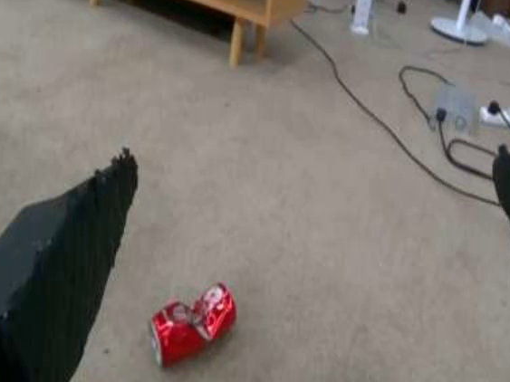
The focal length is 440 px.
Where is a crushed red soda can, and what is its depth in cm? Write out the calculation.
Position in the image: (183, 331)
Endpoints: (152, 342), (235, 304)
Apparent size = √((235 - 152)² + (342 - 304)²) = 91 px
Real size ≈ 12.5 cm
Distance from the camera = focal length · real size / apparent size = 440 · 12.5 / 91 = 60.4 cm
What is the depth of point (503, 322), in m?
0.81
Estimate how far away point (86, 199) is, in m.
0.10
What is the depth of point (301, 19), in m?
2.17
